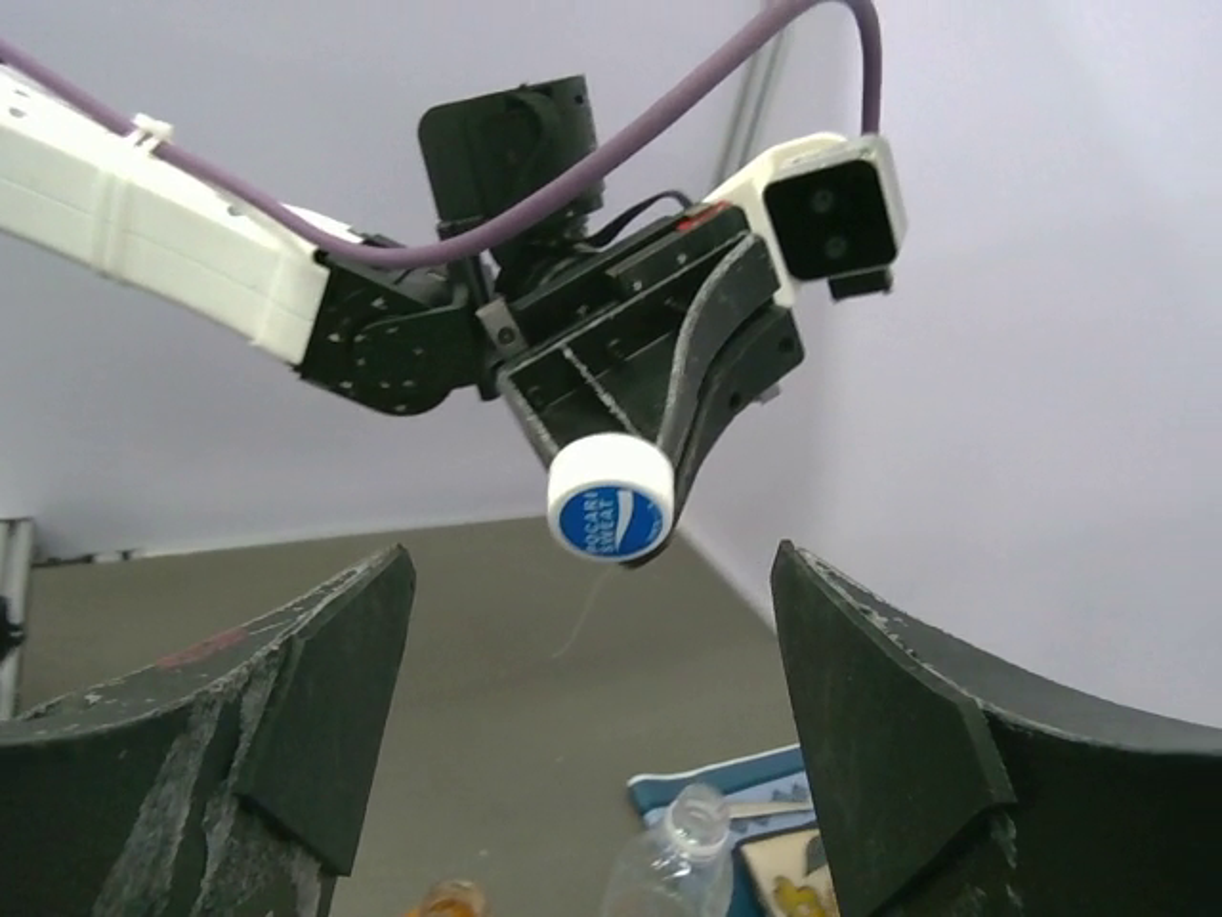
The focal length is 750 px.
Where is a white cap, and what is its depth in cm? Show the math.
Location: (608, 478)
Edges: (548, 497), (673, 497)
Size in the image = 673 - 548 = 125 px
Real size ≈ 2.9 cm
Distance = focal length * real size / size in the image = 750 * 2.9 / 125 = 17.4 cm
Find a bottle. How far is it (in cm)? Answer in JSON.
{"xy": [673, 870], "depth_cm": 37.1}
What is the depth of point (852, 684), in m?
0.104
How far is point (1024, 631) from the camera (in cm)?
66.1
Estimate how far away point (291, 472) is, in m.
0.841
